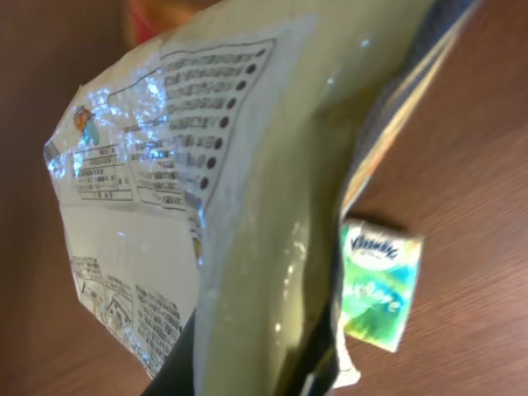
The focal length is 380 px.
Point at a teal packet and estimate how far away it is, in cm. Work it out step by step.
Pixel: (380, 251)
Edge pixels: (361, 339), (384, 228)
Size in the image = √((384 - 361)² + (339 - 228)²) = 113 px
Physical size ≈ 8.0 cm
Depth = focal length · physical size / size in the image = 380 · 8.0 / 113 = 26.9 cm
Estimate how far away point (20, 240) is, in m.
0.39
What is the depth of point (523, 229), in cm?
23.9
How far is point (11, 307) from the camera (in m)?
0.40
